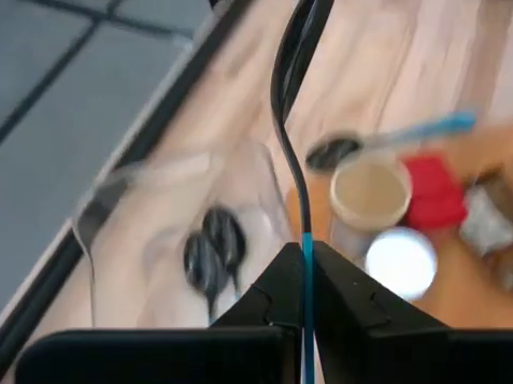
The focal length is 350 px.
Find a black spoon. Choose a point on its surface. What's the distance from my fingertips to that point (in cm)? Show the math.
Where the fingertips would meet: at (308, 257), depth ≈ 11.0 cm
Black spoon: at (203, 265), depth ≈ 34.0 cm
Ahead = object depth - fingertip depth = 34.0 - 11.0 = 23.0 cm
Right of the fingertips ≈ -8.1 cm
Down from the fingertips ≈ 4.7 cm
Distance = √(ahead² + right² + down²) = √(23.0² + (-8.1)² + 4.7²) = 24.8 cm
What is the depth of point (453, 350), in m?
0.04
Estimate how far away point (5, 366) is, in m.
0.33
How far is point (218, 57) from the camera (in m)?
0.49
